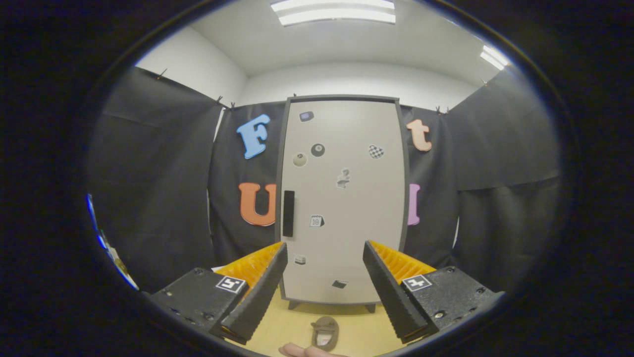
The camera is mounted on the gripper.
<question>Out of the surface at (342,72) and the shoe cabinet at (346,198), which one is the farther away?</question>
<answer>the surface at (342,72)</answer>
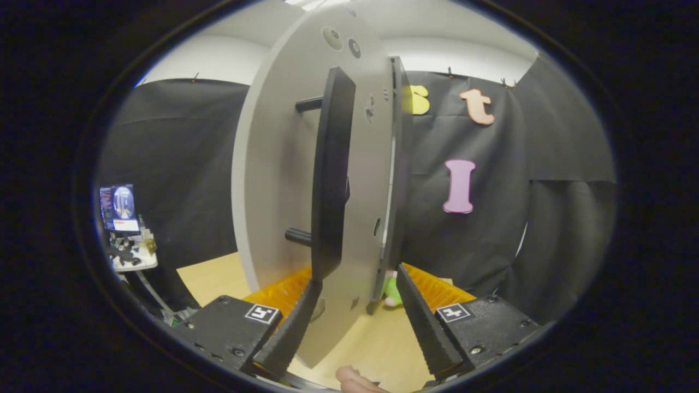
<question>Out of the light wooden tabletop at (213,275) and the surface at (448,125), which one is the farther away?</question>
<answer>the surface at (448,125)</answer>
